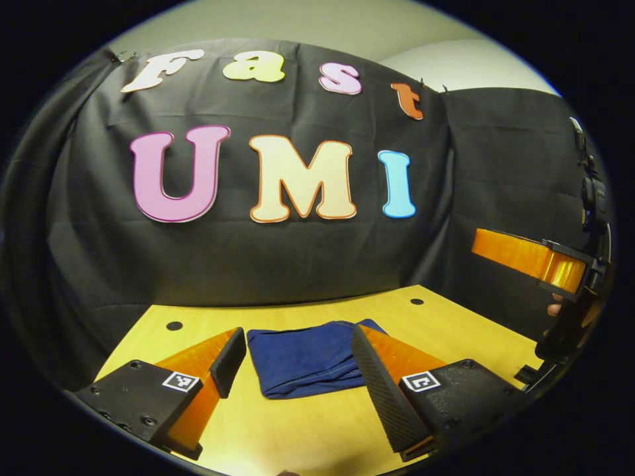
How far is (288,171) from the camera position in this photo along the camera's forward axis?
61.0 cm

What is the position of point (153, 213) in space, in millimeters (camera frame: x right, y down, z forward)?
(-473, -86, 478)

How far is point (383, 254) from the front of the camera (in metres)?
0.777

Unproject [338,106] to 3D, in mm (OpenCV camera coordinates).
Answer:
(89, -556, 649)

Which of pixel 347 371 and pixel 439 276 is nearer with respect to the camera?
pixel 347 371

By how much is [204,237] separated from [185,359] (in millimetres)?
545

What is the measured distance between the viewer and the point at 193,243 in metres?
0.542

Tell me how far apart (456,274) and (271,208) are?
2.992 ft

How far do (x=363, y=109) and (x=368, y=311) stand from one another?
0.853m

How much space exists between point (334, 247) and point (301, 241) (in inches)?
4.62

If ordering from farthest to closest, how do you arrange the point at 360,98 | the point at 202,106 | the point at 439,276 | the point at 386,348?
the point at 439,276 > the point at 360,98 > the point at 202,106 > the point at 386,348

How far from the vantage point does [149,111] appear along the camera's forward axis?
0.391 metres

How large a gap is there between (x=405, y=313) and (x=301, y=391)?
0.473m

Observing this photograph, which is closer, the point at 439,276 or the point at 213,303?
the point at 213,303

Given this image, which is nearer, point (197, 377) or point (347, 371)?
point (197, 377)

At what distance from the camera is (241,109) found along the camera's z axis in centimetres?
52.9

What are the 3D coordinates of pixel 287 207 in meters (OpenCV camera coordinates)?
(-0.090, -0.106, 0.627)

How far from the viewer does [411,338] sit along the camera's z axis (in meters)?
0.497

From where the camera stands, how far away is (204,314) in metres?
0.588

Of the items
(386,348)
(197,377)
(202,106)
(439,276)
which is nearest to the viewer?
(197,377)

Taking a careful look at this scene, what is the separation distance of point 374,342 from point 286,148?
635 mm

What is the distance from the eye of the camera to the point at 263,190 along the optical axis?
587 millimetres

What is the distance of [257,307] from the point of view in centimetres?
67.9
